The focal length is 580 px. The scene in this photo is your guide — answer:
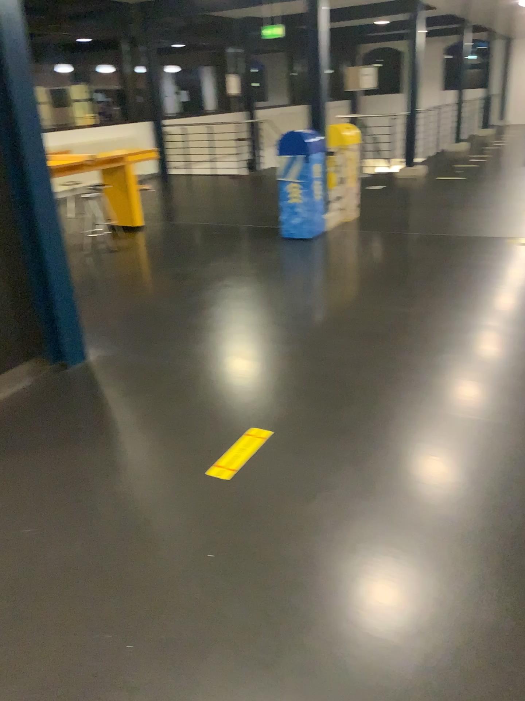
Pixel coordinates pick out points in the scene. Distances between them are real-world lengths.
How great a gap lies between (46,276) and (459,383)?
2320 mm

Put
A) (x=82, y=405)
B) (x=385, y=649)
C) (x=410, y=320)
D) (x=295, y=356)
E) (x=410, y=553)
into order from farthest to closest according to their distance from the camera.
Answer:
(x=410, y=320) → (x=295, y=356) → (x=82, y=405) → (x=410, y=553) → (x=385, y=649)

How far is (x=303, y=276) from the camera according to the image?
484 centimetres

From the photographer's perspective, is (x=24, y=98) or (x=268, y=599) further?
(x=24, y=98)

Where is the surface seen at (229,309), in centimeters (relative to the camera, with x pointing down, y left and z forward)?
(-24, 23, 423)

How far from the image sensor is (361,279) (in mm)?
4691

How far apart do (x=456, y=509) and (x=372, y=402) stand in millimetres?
833

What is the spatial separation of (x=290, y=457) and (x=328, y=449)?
0.57 feet

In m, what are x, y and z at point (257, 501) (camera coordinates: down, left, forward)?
(0.60, 0.02, 2.21)

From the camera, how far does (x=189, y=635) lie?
5.49ft

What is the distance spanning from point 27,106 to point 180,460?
2012mm

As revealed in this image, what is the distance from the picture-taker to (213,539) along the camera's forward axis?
2.04 meters

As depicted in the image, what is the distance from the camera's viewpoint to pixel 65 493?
233cm

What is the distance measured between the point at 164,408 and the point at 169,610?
1.29 meters

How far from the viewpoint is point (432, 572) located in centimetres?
184

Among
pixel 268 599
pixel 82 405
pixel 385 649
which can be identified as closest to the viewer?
pixel 385 649

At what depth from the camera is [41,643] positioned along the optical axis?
1.68 m

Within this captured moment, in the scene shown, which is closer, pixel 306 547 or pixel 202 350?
pixel 306 547

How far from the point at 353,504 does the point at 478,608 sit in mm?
577

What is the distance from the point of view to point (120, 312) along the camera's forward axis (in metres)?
4.32

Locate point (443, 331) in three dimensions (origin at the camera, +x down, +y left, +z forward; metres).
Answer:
(-0.07, -1.13, 3.62)

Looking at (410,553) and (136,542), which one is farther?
(136,542)

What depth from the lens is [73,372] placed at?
3379mm
